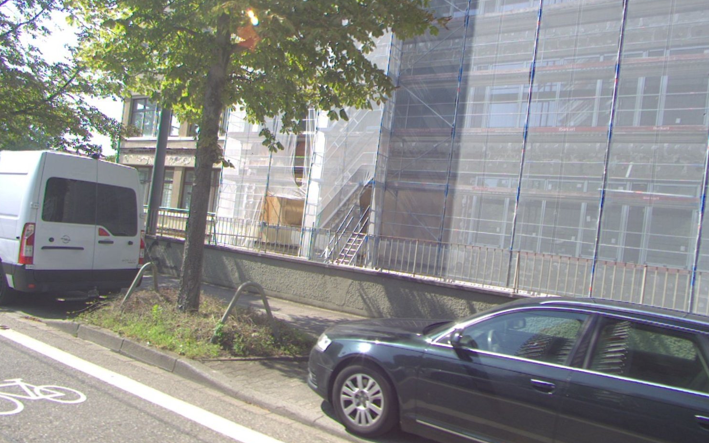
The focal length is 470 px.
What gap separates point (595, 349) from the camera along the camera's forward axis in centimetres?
331

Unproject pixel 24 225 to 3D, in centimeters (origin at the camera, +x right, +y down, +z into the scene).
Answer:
(-499, 7, 743)

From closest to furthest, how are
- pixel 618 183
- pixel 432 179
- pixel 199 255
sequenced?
pixel 199 255, pixel 618 183, pixel 432 179

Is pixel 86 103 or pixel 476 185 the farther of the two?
pixel 476 185

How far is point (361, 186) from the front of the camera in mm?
18670

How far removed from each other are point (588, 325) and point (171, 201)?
1082 inches

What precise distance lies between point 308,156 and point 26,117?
448 inches

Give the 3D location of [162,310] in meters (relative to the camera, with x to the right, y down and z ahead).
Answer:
(-2.63, 1.17, 6.57)

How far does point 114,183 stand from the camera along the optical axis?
8.52 metres

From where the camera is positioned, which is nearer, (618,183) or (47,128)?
(47,128)

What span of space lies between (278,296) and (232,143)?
1409 cm

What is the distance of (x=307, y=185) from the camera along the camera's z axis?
19.4m

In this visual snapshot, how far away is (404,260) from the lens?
57.9 feet

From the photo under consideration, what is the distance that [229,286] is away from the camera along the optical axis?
12.0 meters

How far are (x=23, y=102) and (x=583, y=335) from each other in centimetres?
1468

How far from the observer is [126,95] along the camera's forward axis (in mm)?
9237

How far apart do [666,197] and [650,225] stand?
1611 mm

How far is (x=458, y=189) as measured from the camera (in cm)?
1686

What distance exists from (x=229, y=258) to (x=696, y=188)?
42.5 feet

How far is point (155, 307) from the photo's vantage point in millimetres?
6916

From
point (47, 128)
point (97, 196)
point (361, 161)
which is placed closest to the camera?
point (97, 196)

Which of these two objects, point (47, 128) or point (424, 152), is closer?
point (47, 128)

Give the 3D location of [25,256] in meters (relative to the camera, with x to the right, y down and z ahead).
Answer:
(-4.98, 0.52, 7.40)
